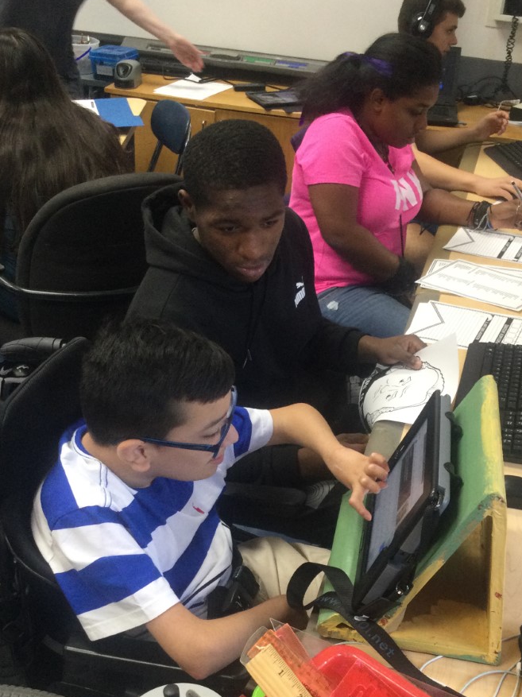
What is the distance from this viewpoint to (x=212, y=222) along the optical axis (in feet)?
4.52

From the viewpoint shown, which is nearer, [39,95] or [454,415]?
[454,415]

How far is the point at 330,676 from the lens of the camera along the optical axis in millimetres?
726

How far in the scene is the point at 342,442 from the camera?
149 cm

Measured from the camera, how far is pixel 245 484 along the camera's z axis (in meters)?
1.38

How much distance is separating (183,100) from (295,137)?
158cm

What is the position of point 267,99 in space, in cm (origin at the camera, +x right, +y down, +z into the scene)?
(3, -107, 349)

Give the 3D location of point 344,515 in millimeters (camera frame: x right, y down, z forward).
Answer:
(124, 248, 1155)

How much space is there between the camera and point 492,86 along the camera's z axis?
3.71 meters

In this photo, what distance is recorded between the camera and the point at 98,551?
0.99 meters

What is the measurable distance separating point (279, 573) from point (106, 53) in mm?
3074

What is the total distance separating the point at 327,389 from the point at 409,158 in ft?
2.50

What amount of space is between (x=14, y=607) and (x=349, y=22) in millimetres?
3327

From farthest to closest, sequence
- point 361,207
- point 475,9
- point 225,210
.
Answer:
point 475,9 → point 361,207 → point 225,210

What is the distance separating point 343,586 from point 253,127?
0.83 m

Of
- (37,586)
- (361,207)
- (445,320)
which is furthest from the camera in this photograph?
(361,207)

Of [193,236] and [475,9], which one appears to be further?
[475,9]

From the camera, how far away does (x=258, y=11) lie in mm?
3831

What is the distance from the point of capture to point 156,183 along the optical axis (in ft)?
5.71

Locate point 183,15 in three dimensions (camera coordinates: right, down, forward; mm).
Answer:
(-372, -1612, 3965)

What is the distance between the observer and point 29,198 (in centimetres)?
203

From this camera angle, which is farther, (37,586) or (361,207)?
(361,207)

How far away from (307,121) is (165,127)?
780 mm
